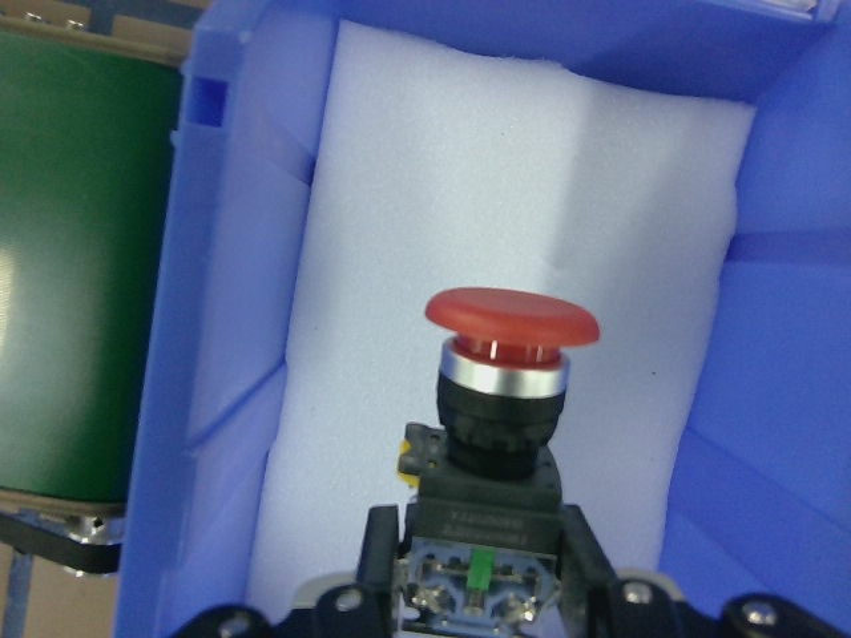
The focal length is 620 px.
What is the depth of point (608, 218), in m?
0.25
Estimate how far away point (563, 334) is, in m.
0.14
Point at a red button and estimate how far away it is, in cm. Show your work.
Location: (503, 326)
Endpoints: (430, 319), (598, 334)
Size in the image = sqrt((598 - 430)^2 + (334 - 319)^2) = 169 px
Physical size: about 4.1 cm
Distance from the camera = focal length * physical size / size in the image = 620 * 4.1 / 169 = 15.0 cm
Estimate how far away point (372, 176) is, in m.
0.24
